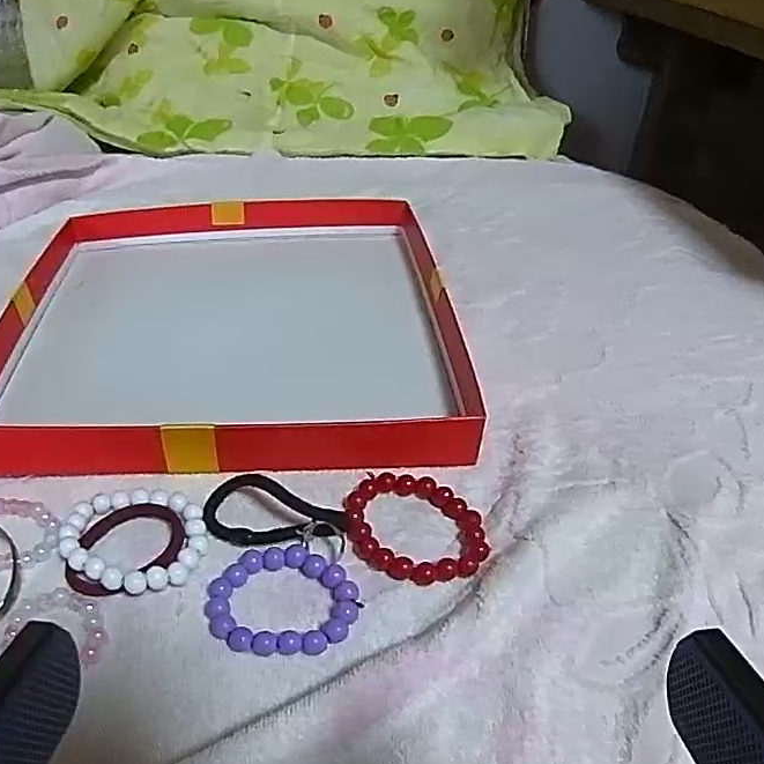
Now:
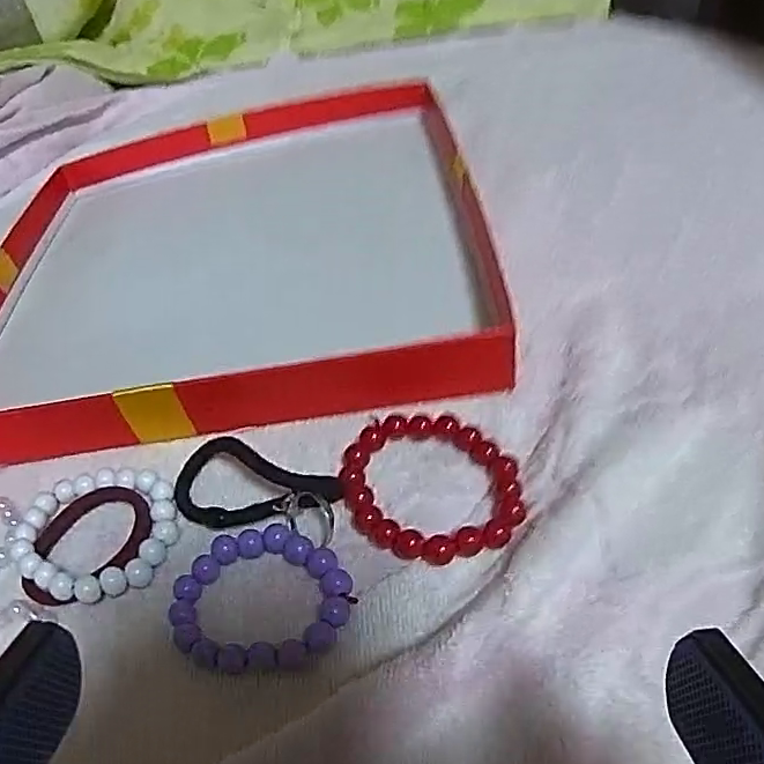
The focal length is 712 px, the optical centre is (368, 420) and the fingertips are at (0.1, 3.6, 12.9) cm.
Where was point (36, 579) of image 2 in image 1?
[87, 570]
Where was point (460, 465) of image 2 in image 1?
[435, 516]
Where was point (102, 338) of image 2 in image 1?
[117, 376]
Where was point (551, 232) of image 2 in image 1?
[501, 346]
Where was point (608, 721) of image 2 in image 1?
[553, 701]
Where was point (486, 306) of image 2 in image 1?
[454, 397]
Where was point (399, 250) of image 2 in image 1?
[381, 343]
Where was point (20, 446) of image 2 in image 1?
[56, 461]
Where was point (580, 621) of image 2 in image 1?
[530, 631]
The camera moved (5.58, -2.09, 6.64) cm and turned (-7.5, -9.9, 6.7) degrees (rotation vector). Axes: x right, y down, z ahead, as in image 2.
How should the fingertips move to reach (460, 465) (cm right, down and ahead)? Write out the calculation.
In image 1: (435, 516)
Lens distortion: small
Corrected for the turn = (435, 516) rotated by (7.5, 9.9, -6.7) degrees = (567, 408)
Parallax in x = 567 - 460 = 107 px
Pixels from centre = 567 - 368 = 199 px
Depth = (focal length * move right - pixels from centre * move ahead) / parallax = (712 * 5.58 - 199 * 6.64) / 107 = (3972.96 - 1321.36) / 107 = 2651.6 / 107 = 24.8 cm
Right of the camera = (x - centre x) * depth / focal length = (460 - 368) * 24.8 / 712 = 3.2 cm
Down from the camera = (y - centre y) * depth / focal length = (465 - 420) * 24.8 / 712 = 1.6 cm
Offset = (right, down, depth) - fingertips = (3.2, 1.6, 24.8) - (0.1, 3.6, 12.9) = (3.1, -2.0, 11.9) cm
Between the fingers? no
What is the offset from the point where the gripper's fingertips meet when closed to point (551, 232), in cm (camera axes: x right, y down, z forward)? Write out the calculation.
In image 1: (501, 346)
Lens distortion: too large to triangulate
Depth by eye: about 34.4 cm
Right of the camera: about 9.3 cm
Down from the camera: about -9.5 cm
Offset = (right, down, depth) - fingertips = (9.3, -9.5, 34.4) - (0.1, 3.6, 12.9) = (9.2, -13.1, 21.5) cm
Between the fingers? no
